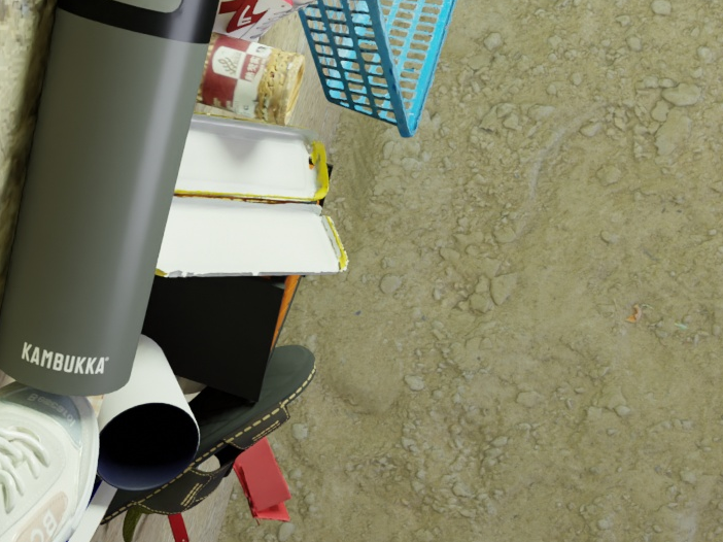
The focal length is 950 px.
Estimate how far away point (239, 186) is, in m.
0.698
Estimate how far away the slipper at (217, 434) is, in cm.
89.1
